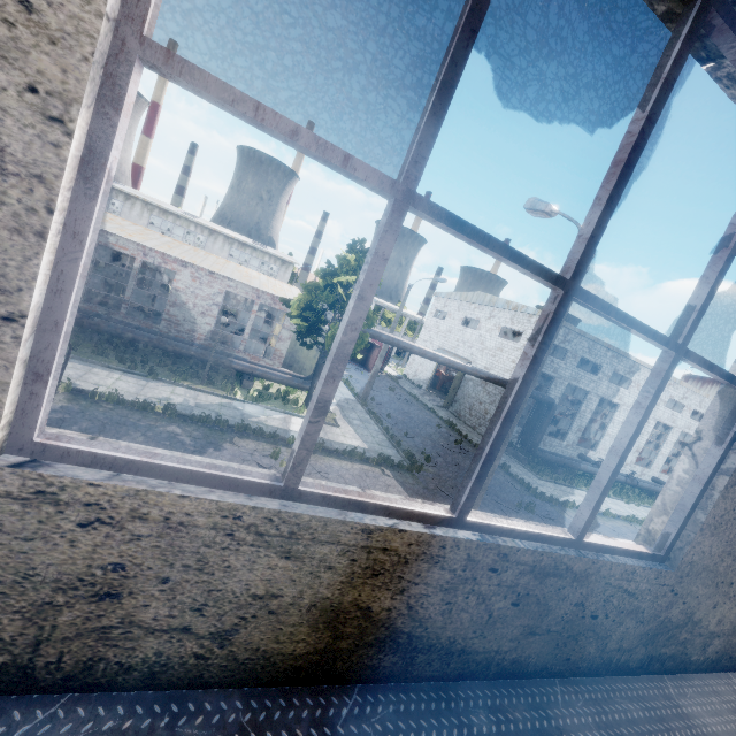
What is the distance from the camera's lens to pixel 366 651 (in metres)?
1.85

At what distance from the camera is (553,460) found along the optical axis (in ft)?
91.9

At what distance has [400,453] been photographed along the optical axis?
18844 millimetres

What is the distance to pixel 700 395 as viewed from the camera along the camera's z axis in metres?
38.4

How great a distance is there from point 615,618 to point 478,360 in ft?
112

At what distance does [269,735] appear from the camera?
1.54m

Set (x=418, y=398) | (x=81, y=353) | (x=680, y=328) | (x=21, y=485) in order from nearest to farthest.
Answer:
(x=21, y=485), (x=680, y=328), (x=81, y=353), (x=418, y=398)

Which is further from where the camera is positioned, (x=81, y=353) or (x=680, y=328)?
(x=81, y=353)

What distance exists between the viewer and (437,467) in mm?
19375

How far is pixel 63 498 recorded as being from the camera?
1.23 metres

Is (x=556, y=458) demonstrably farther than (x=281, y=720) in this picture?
Yes

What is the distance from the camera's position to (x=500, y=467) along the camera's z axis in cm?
2417

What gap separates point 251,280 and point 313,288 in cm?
684

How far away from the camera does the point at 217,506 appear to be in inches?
55.2

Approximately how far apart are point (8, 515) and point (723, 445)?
3777 mm

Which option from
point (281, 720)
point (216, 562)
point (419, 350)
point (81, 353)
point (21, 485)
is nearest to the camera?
point (21, 485)

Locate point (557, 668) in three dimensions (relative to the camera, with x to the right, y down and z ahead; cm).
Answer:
(125, 199, 243)

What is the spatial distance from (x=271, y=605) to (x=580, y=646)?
7.13 feet

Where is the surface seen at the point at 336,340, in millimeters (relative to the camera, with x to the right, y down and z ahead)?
(-127, -109, 1482)

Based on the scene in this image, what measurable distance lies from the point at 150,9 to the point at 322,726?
2710 millimetres

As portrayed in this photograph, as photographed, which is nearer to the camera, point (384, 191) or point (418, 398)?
point (384, 191)

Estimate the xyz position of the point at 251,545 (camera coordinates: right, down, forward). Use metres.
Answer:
(-0.47, 0.72, 1.49)

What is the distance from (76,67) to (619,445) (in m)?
2.84
